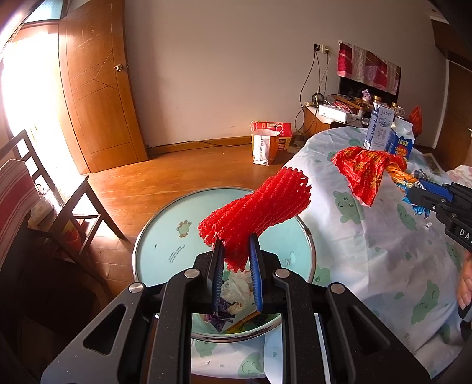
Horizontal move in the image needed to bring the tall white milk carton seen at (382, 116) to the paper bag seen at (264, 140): left.
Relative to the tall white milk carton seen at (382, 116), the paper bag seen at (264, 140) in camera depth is farther.
